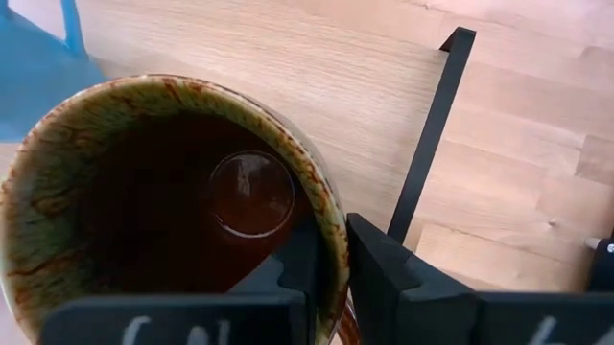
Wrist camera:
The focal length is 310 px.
<question>In three-dimensional space, how far apart are the spot at pixel [382, 107] and the brown mug located at [164, 207]? No need to be exact. Spell it out.</question>
<answer>fifteen centimetres</answer>
<question>In three-dimensional space, how far apart are the spot at pixel [246, 243] and the spot at pixel [263, 47]? No need to be exact. Spell it out.</question>
<answer>fourteen centimetres</answer>
<question>In three-dimensional space, how far apart are the spot at pixel [272, 67] and the spot at pixel [361, 136]? No need to be exact. Spell it out.</question>
<answer>eight centimetres</answer>
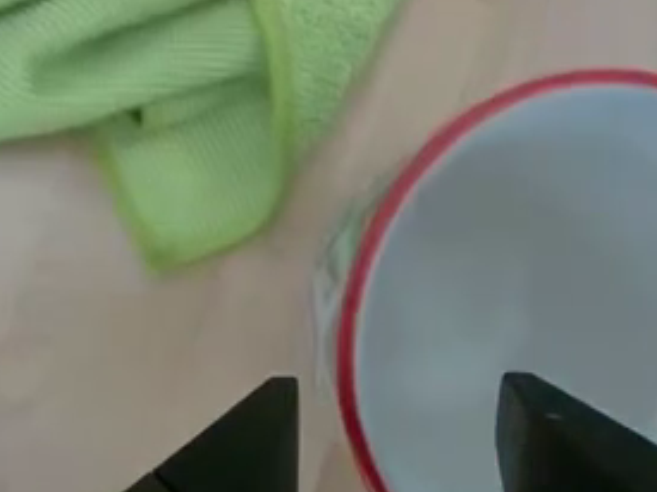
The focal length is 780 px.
<question>In three-dimensional space, how far apart are the spot at pixel [199, 474] and the spot at pixel [182, 397]? No need to be exact. Spell it out.</question>
<answer>fourteen centimetres</answer>
<question>In three-dimensional space, how far apart are the spot at pixel [584, 180] and the spot at pixel [192, 261]? No need to be exact. Spell it out.</question>
<answer>eleven centimetres</answer>
<question>In three-dimensional space, how far apart are the spot at pixel [115, 3] and the spot at pixel [526, 378]? No need to be exact. Spell it out.</question>
<answer>thirteen centimetres</answer>
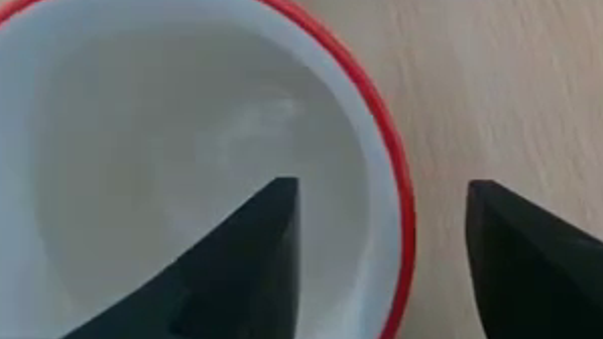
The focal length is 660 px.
<question>In three-dimensional space, how far apart are the spot at pixel [519, 67] and the spot at pixel [386, 83]? No need to be exact. Spell it out.</question>
<answer>seven centimetres</answer>
<question>In three-dimensional space, how far apart are the spot at pixel [501, 180] and the spot at pixel [535, 263]? No need to be exact. Spell it out.</question>
<answer>twenty-seven centimetres</answer>
<question>In three-dimensional space, how far apart are the spot at pixel [204, 7] and the spot at pixel [426, 89]? No need to be exact. Spell it out.</question>
<answer>twenty-five centimetres</answer>
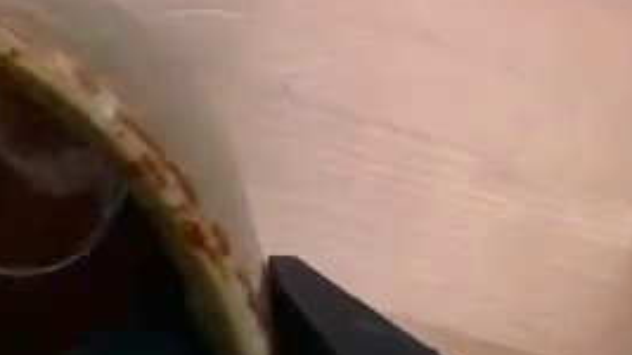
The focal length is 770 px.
<question>In three-dimensional space, how far apart are the spot at pixel [332, 62] and the spot at pixel [600, 285]? No need to be exact. Spell it out.</question>
<answer>nine centimetres</answer>
<question>In three-dimensional space, how far apart are the spot at pixel [398, 79] and the spot at pixel [358, 67]? No need to be exact. Spell it out.</question>
<answer>one centimetre</answer>
<question>In three-dimensional space, how far apart are the spot at pixel [268, 240] and the spot at pixel [398, 226]? No need to be exact. Spell it out.</question>
<answer>three centimetres</answer>
